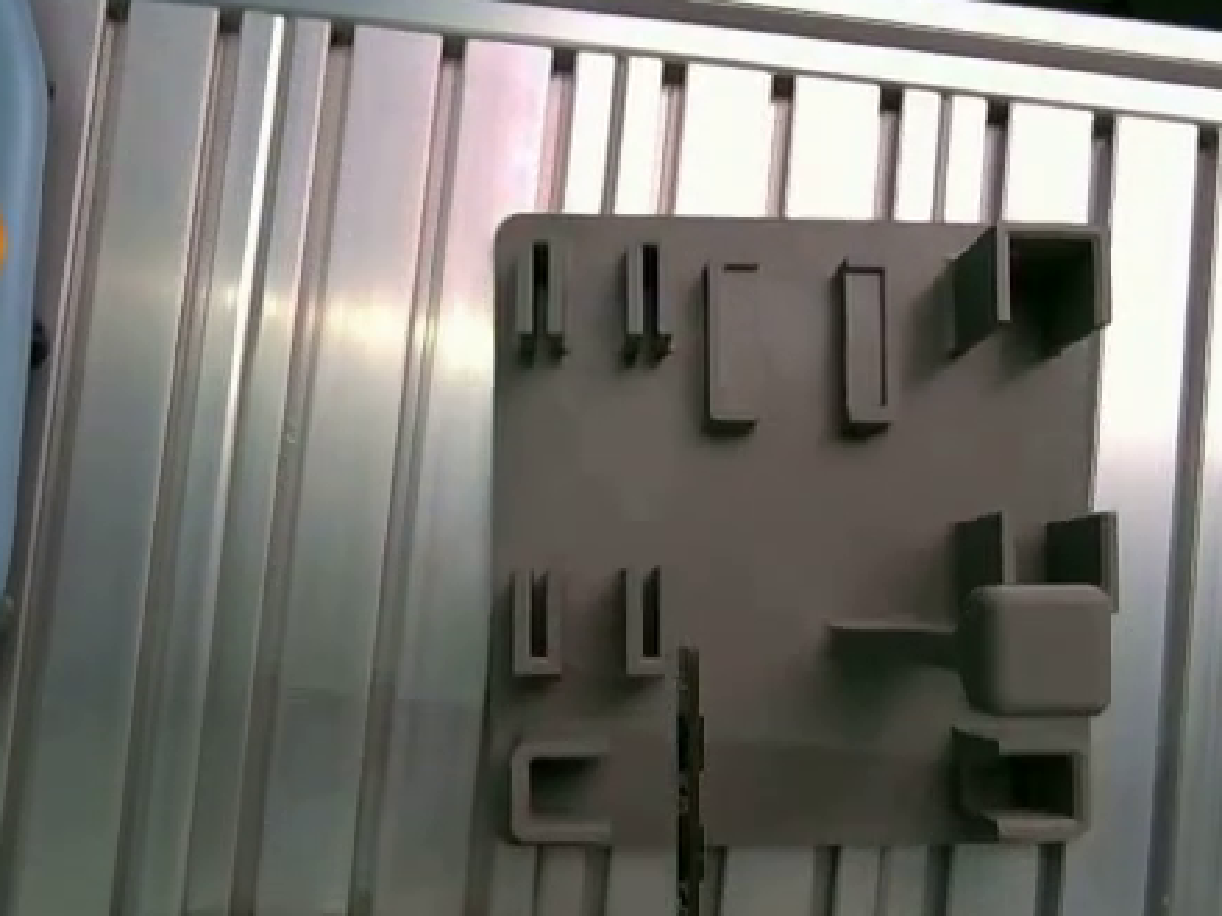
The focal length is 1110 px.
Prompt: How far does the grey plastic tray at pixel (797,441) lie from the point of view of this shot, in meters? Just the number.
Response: 0.381

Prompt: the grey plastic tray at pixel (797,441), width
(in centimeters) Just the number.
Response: 20.1

